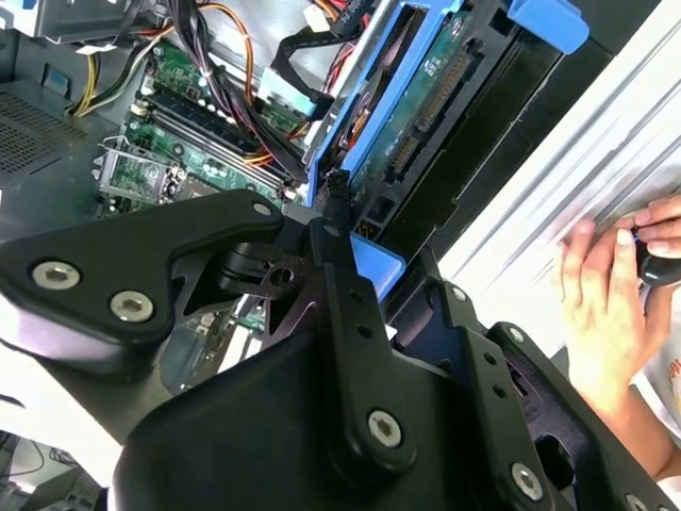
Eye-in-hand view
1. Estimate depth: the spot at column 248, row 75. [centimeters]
33.2
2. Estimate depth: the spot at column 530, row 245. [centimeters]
43.8
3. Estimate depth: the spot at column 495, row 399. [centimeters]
8.1
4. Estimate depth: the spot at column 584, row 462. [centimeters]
8.7
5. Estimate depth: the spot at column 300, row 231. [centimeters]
11.5
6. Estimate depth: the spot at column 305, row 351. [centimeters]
7.9
